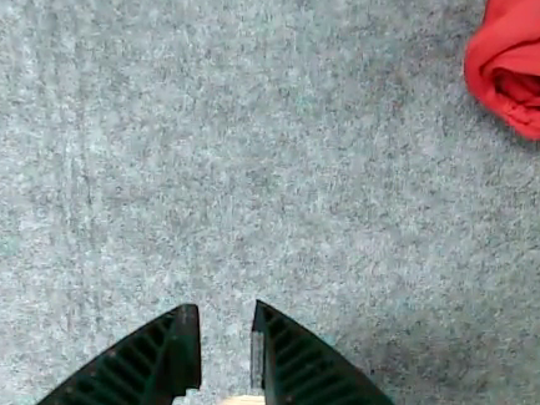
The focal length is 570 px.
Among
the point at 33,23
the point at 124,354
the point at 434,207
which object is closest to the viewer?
the point at 124,354

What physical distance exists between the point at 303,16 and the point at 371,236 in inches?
3.54

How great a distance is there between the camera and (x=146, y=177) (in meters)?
0.226

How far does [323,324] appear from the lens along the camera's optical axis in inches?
9.70

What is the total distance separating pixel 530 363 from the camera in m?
0.257

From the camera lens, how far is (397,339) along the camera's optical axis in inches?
9.86

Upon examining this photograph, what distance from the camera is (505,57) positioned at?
192mm

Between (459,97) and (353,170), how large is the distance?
4.7 cm

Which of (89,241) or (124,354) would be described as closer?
(124,354)

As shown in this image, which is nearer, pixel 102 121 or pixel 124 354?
pixel 124 354

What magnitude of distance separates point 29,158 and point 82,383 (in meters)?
0.147

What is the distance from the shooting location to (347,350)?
0.251 meters

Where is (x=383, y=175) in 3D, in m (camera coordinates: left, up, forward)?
(-0.045, 0.011, 0.231)

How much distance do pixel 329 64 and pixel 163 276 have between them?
10.8 centimetres

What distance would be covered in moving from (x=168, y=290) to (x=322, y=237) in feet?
0.226

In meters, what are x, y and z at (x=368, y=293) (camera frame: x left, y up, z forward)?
(-0.042, -0.039, 0.244)

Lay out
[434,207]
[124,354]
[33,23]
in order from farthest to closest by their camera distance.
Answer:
[434,207]
[33,23]
[124,354]

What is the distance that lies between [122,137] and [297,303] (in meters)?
0.100

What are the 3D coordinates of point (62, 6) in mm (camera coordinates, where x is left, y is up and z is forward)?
(76, 72, 207)

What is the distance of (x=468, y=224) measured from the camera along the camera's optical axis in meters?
0.239

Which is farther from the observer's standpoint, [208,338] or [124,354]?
[208,338]

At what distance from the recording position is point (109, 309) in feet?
0.790

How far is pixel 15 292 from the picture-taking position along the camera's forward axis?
0.237m
